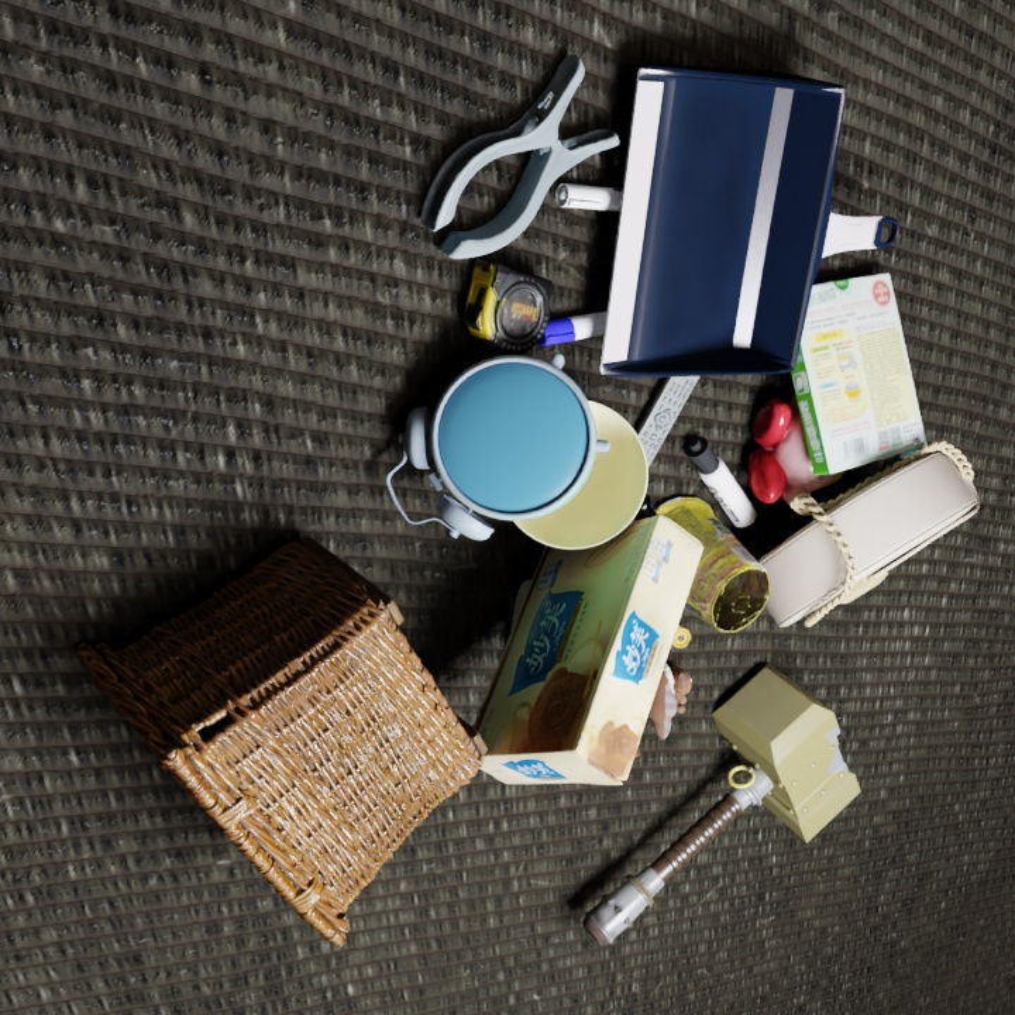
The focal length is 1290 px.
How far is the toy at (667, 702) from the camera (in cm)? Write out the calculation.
Edges: (679, 668), (658, 740)
True size ~ 7.4 cm
Size in pixels = sqrt((679 - 658)**2 + (740 - 668)**2) = 75 px
Distance = focal length * true size / size in pixels = 1290 * 7.4 / 75 = 127.3 cm
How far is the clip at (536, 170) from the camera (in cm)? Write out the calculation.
Edges: (422, 213), (584, 75)
True size ~ 15.0 cm
Size in pixels = sqrt((584 - 422)**2 + (213 - 75)**2) = 213 px
Distance = focal length * true size / size in pixels = 1290 * 15.0 / 213 = 90.8 cm
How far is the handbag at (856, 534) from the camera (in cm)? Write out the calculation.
Edges: (769, 596), (973, 473)
True size ~ 22.9 cm
Size in pixels = sqrt((973 - 769)**2 + (596 - 473)**2) = 238 px
Distance = focal length * true size / size in pixels = 1290 * 22.9 / 238 = 124.1 cm
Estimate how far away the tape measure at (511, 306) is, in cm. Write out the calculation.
Edges: (465, 294), (549, 321)
True size ~ 6.5 cm
Size in pixels = sqrt((549 - 465)**2 + (321 - 294)**2) = 88 px
Distance = focal length * true size / size in pixels = 1290 * 6.5 / 88 = 95.3 cm
